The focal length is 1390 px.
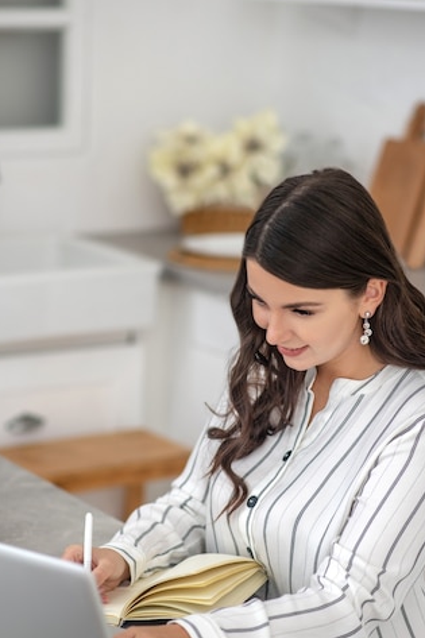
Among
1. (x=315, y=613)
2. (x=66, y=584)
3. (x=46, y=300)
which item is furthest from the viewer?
(x=46, y=300)

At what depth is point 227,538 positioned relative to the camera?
1.99 m

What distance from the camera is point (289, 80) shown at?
4446 millimetres

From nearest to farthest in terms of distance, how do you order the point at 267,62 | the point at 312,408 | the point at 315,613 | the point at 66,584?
the point at 66,584, the point at 315,613, the point at 312,408, the point at 267,62

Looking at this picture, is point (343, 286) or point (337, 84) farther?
point (337, 84)

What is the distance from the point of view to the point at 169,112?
171 inches

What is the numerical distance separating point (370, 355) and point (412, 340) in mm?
65

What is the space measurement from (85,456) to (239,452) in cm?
169

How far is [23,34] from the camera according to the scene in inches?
161

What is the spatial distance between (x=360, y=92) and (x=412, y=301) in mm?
2351

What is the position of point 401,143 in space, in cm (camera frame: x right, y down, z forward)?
(53, -49, 389)

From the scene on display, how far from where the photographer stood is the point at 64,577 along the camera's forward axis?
4.53 feet

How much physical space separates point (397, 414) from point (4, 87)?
2.55 meters

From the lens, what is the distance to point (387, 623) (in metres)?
1.81

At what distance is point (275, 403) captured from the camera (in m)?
2.02

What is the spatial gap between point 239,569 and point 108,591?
0.18 m

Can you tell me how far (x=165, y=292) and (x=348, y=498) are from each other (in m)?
2.22

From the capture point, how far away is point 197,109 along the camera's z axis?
14.4 feet

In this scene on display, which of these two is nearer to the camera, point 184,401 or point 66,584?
point 66,584

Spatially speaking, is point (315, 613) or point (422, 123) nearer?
point (315, 613)

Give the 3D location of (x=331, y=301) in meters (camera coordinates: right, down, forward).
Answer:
(0.16, -0.02, 1.83)

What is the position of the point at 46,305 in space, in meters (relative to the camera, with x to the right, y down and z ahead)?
(-0.43, -0.04, 3.64)

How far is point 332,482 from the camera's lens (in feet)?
6.14
